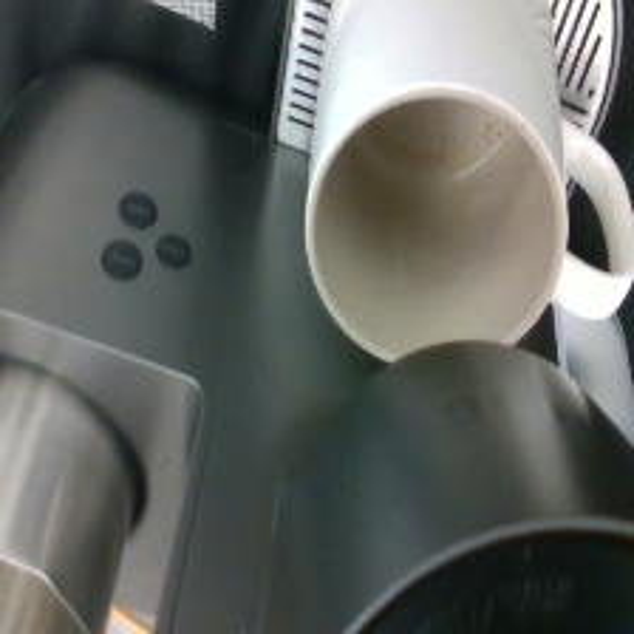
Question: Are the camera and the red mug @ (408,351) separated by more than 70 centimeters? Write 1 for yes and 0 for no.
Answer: I can't answer that: there isn't a red mug in the photo.

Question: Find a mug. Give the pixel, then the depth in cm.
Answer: (437,213), 33.2 centimeters

